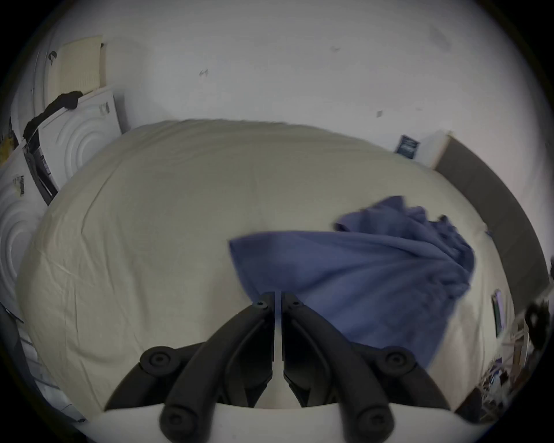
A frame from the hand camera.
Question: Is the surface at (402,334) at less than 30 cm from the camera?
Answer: yes

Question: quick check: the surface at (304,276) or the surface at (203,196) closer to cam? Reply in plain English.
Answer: The surface at (304,276).

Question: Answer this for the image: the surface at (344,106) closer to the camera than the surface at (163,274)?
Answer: no

